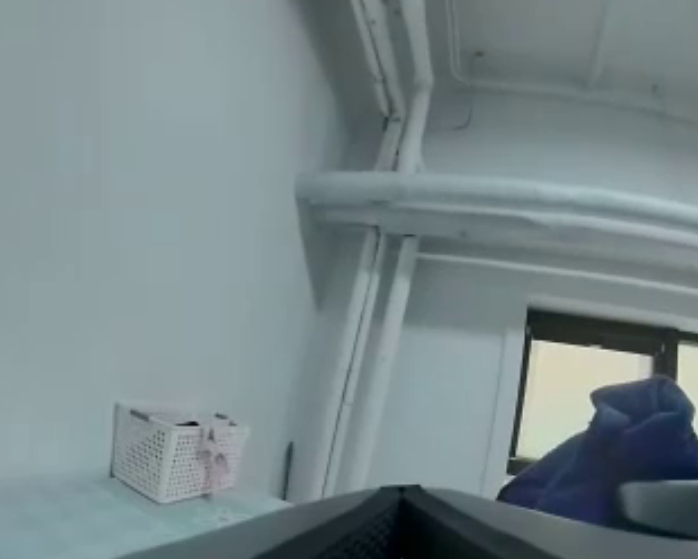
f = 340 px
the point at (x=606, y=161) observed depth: 5.0 feet
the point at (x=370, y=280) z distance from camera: 5.4 feet
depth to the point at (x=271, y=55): 4.3 feet
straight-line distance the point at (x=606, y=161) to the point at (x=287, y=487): 8.3 feet
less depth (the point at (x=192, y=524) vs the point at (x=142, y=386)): the point at (x=192, y=524)
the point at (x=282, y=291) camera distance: 5.2 feet
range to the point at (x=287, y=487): 5.4 feet
